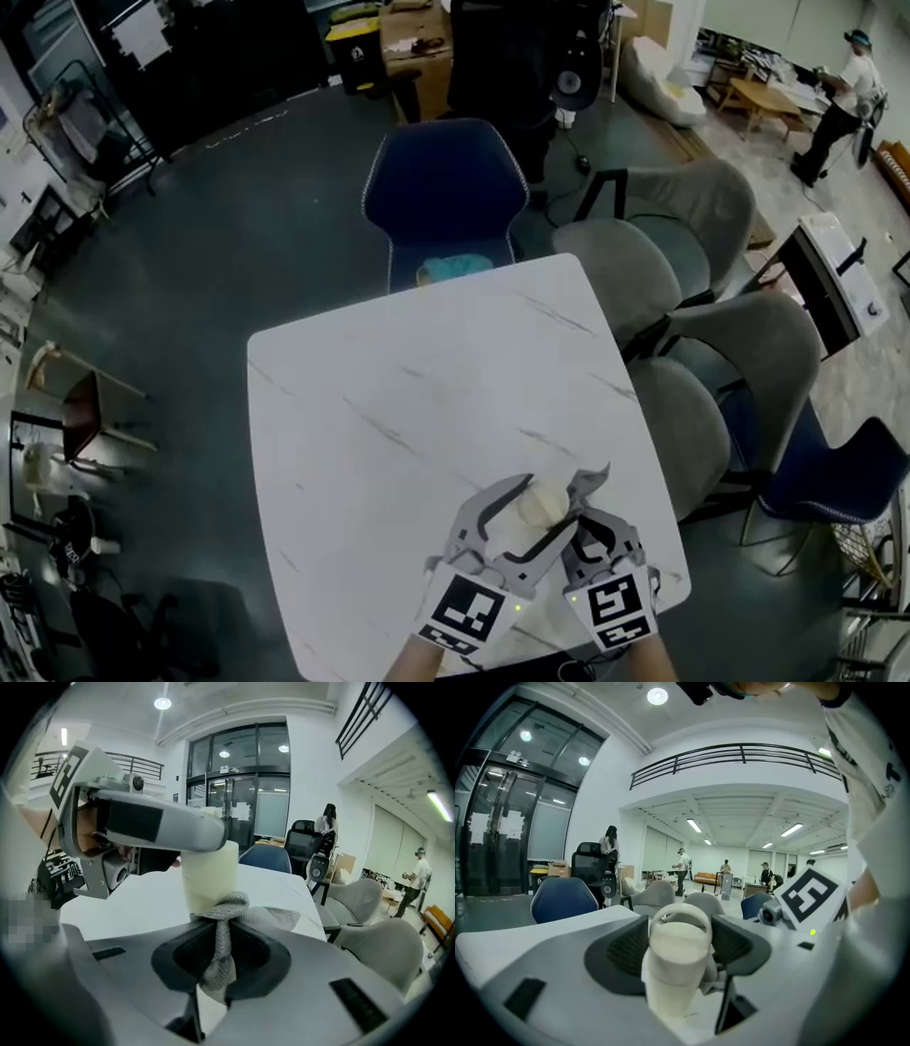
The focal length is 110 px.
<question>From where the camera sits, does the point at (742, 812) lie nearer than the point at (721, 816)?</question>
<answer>Yes.</answer>
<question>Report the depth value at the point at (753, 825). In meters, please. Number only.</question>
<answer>3.25</answer>
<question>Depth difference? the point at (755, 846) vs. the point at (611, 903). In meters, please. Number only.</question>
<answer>3.13</answer>
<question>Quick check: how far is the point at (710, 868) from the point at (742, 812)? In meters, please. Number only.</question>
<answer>3.65</answer>
